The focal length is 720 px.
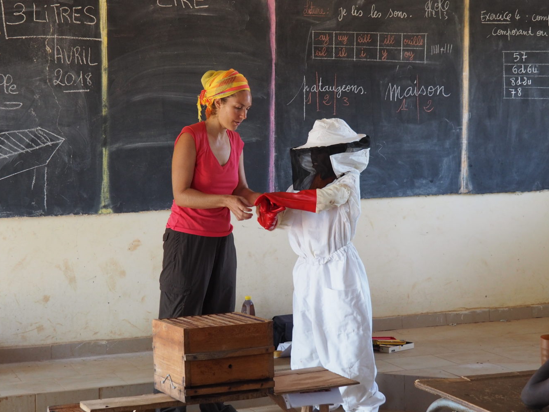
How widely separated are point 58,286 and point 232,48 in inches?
72.5

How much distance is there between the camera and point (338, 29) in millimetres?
4831

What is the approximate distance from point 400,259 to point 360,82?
4.20 ft

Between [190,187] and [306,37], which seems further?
[306,37]

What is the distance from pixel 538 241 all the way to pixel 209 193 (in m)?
3.33

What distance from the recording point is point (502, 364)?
4121 millimetres

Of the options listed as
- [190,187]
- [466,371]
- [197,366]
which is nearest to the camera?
[197,366]

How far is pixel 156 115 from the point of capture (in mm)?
4443

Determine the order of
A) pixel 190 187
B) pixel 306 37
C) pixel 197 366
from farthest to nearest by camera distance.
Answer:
pixel 306 37, pixel 190 187, pixel 197 366

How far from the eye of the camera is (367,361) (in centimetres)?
342

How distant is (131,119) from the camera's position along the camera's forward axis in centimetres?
438

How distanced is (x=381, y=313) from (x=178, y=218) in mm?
2386

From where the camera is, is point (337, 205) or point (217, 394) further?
point (337, 205)

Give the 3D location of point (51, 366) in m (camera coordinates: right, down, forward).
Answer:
(-1.30, 0.93, 4.14)

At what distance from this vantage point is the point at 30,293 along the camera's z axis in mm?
4249

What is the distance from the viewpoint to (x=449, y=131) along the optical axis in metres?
5.14

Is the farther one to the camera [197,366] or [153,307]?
[153,307]

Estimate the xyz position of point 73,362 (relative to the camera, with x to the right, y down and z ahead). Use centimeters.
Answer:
(-119, 93, 423)

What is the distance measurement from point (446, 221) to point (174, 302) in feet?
8.98

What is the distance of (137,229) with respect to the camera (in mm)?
4461

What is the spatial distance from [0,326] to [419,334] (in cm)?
272

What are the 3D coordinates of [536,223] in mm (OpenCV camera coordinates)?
(1980, 133, 5444)

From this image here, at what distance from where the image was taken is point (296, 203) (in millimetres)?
3334
